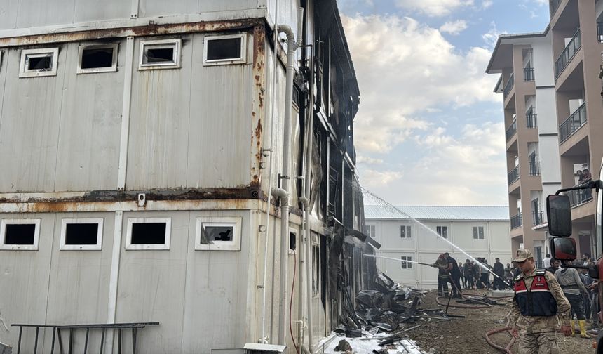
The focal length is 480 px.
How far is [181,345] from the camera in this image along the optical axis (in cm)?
614

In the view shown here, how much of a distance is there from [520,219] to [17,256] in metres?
31.9

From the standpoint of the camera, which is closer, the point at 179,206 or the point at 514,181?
the point at 179,206

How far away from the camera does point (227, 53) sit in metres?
6.79

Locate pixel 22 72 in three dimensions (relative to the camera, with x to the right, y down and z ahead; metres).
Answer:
(-4.30, -1.60, 7.34)

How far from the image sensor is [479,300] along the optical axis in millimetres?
18750

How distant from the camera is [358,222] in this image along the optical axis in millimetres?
18984

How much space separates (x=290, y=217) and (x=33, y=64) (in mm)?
4675

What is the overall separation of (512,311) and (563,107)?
1856cm

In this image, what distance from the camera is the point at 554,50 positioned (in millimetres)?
22359

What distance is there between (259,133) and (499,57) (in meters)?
31.0

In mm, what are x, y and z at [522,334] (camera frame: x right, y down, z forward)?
(2754, 1959, 5938)

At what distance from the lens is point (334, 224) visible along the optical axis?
12062mm

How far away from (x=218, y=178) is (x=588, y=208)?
16615 millimetres

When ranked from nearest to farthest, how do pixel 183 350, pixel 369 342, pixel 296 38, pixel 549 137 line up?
pixel 183 350 < pixel 296 38 < pixel 369 342 < pixel 549 137

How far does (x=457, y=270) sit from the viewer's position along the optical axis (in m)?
21.2

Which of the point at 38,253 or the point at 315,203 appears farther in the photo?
the point at 315,203

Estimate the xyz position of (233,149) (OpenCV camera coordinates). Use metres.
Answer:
(-0.92, -0.37, 6.50)

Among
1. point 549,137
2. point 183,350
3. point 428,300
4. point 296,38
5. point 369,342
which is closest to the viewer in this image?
point 183,350

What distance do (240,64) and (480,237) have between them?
42.0 m

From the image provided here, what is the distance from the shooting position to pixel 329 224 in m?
11.5

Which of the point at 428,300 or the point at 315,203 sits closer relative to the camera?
the point at 315,203

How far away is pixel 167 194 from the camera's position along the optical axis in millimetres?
6496
